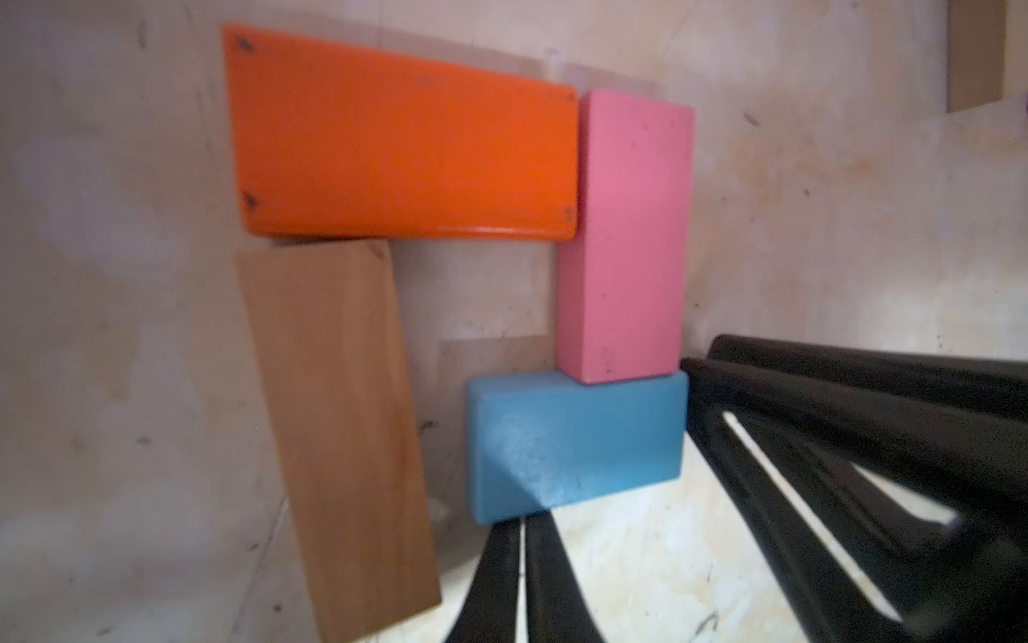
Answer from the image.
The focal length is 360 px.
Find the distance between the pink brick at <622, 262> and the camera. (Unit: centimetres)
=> It's roughly 8.3 cm from the lens.
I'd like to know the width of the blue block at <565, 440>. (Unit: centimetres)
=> Something like 2.8 cm.
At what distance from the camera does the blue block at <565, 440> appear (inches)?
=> Roughly 3.3 in.
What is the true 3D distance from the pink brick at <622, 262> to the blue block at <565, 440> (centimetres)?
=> Just about 4.1 cm.
